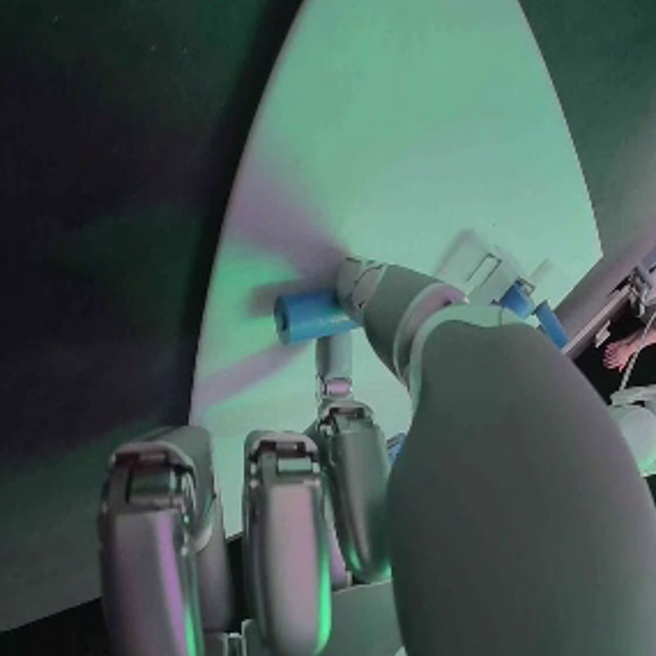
Are the camera and the small blue peg at 309,309 separated by more than 6 cm?
A: Yes B: No
A: Yes
So how far away from us is the spot at 353,81 in this picture?
A: 18.6 cm B: 11.7 cm C: 7.4 cm D: 29.4 cm
C: 7.4 cm
ok so the spot at 523,295 and the spot at 199,298, which one is further away from the camera in this shot
A: the spot at 199,298 B: the spot at 523,295
B: the spot at 523,295
